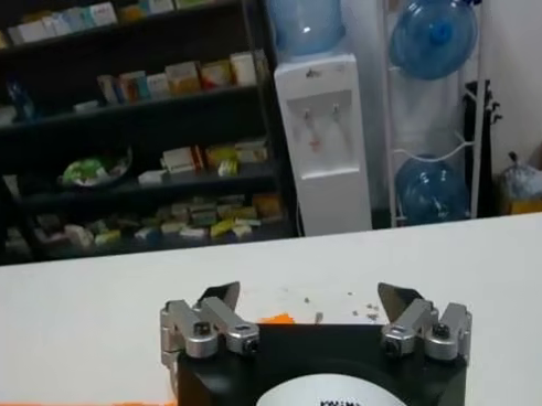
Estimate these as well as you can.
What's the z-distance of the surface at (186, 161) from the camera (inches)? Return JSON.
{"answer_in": 72.4}
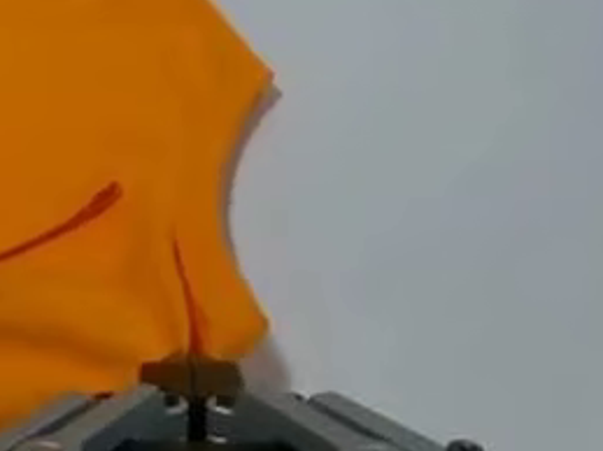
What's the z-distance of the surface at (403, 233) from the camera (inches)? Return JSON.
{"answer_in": 12.0}
